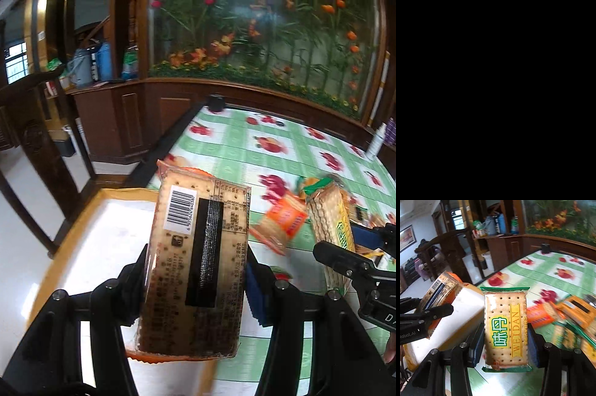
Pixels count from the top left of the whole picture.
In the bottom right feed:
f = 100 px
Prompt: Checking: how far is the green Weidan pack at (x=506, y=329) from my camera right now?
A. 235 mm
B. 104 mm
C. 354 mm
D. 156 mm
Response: B.

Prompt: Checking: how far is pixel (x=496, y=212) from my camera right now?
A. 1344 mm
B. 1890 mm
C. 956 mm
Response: A.

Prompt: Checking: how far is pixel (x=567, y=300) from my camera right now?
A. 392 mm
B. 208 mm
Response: B.

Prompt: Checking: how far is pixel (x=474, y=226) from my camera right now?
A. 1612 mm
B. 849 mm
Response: A.

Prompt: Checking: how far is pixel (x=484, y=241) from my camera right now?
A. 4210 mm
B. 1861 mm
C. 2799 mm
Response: B.

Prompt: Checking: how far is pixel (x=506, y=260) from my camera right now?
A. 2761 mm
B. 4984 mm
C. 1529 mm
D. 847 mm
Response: C.

